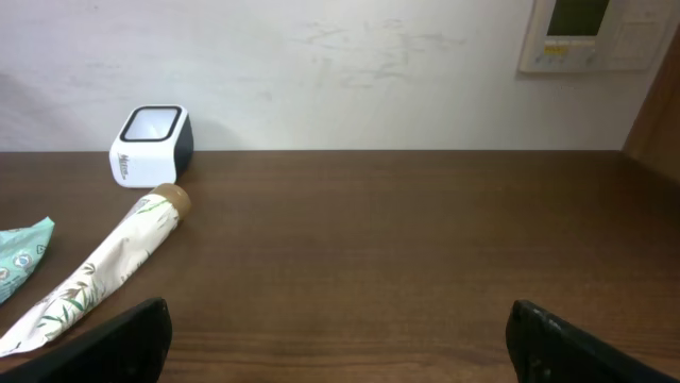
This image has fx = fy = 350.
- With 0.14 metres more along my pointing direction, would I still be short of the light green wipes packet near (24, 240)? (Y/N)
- Y
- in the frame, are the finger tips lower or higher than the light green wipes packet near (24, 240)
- lower
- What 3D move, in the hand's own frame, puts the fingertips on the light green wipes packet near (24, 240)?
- left: 308 millimetres, down: 114 millimetres, forward: 211 millimetres
